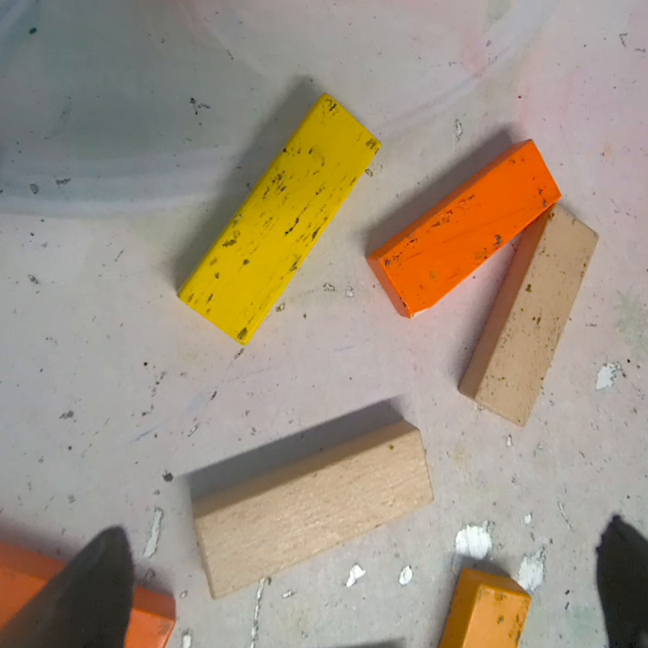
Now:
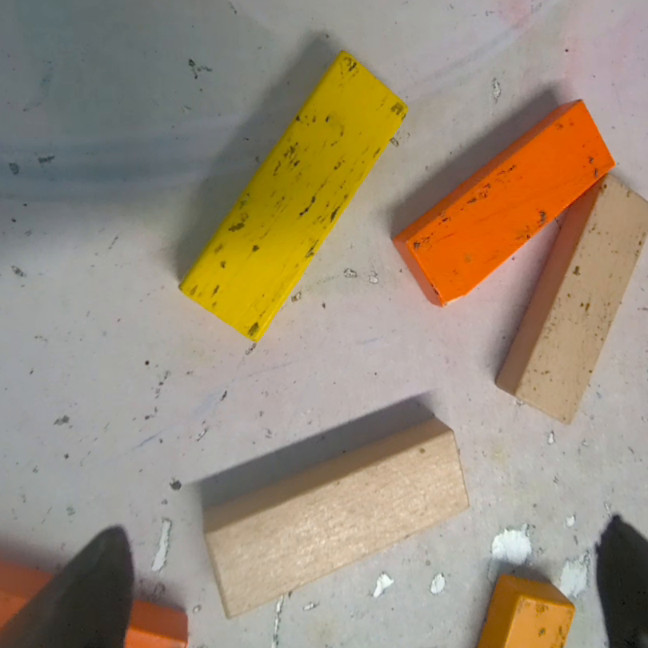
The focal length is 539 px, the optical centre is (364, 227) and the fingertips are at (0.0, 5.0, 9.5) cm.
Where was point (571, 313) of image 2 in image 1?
[524, 326]
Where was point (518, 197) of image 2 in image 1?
[477, 222]
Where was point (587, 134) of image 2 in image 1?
[537, 169]
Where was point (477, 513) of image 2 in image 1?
[441, 509]
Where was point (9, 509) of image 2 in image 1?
[15, 495]
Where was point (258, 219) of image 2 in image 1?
[248, 236]
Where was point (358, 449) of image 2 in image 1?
[334, 446]
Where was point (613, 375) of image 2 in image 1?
[564, 384]
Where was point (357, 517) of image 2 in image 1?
[332, 507]
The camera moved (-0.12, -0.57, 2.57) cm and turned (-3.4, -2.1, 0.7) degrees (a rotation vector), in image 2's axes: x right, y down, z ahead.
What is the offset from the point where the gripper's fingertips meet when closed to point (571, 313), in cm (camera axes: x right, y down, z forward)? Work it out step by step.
In image 1: (524, 326)
Lens distortion: small
Corrected for the turn = (524, 326) rotated by (3.4, 2.1, -0.7) degrees = (545, 292)
Disparity in x = 545 − 571 = -26 px
Pixels from centre = 545 − 364 = 181 px
Depth = (focal length × move right − pixels from centre × move ahead) / disparity = (539 × (-0.12) − 181 × 2.57) / (-26) = (-64.68 − 465.17) / (-26) = -529.85 / (-26) = 20.4 cm
Right of the camera ≈ 7.8 cm
Down from the camera ≈ 3.1 cm
From the fingertips = (right, down, depth) − fingertips = (7.8, 3.1, 20.4) − (0.0, 5.0, 9.5) = (7.8, -1.9, 10.9) cm
Between the fingers? no
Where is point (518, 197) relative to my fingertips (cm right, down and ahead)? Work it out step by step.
In image 1: (477, 222)
Lens distortion: small
Corrected for the turn = (477, 222) rotated by (3.4, 2.1, -0.7) degrees = (498, 188)
Disparity in x = 498 − 518 = -20 px
Pixels from centre = 498 − 364 = 134 px
Depth = (focal length × move right − pixels from centre × move ahead) / disparity = (539 × (-0.12) − 134 × 2.57) / (-20) = (-64.68 − 344.38) / (-20) = -409.06 / (-20) = 20.5 cm
Right of the camera = (x − centre x) × depth / focal length = (518 − 364) × 20.5 / 539 = 5.9 cm
Down from the camera = (y − centre y) × depth / focal length = (197 − 227) × 20.5 / 539 = -1.1 cm
From the fingertips = (right, down, depth) − fingertips = (5.9, -1.1, 20.5) − (0.0, 5.0, 9.5) = (5.9, -6.1, 11.0) cm
Between the fingers? no
